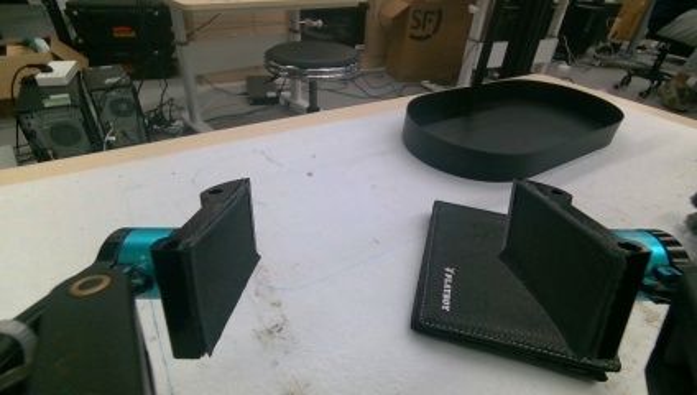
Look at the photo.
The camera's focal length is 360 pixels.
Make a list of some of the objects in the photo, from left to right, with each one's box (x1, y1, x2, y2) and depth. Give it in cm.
black computer tower: [15, 74, 100, 161]; 111.4 cm
white power adapter: [36, 61, 79, 86]; 129.3 cm
black computer tower: [64, 0, 176, 79]; 210.4 cm
black computer tower: [84, 64, 150, 148]; 131.7 cm
round black stool: [265, 41, 360, 112]; 107.2 cm
cardboard box: [380, 0, 475, 82]; 247.0 cm
black oval tray: [403, 81, 623, 181]; 43.3 cm
black leather wallet: [411, 181, 649, 380]; 10.5 cm
office chair: [613, 33, 687, 99]; 304.7 cm

